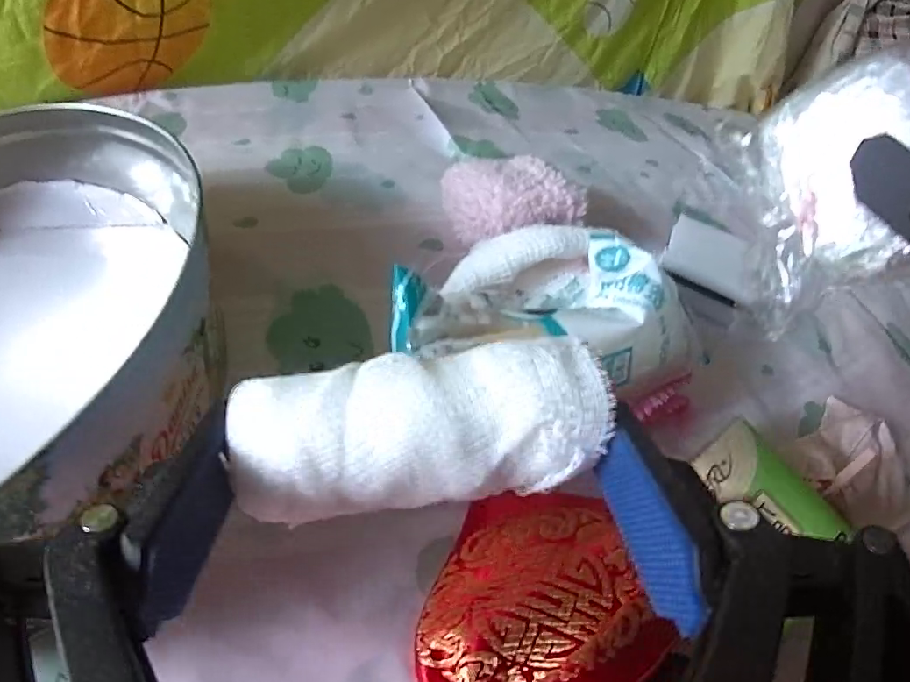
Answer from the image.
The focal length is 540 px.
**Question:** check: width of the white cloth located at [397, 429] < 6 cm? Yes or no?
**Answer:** Yes

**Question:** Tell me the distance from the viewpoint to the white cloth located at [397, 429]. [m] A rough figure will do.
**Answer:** Around 0.09 m.

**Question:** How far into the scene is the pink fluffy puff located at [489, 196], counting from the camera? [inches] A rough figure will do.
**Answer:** I'd estimate 10 in.

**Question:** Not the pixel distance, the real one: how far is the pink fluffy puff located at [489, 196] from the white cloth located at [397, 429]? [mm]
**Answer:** It comes to 186 mm.

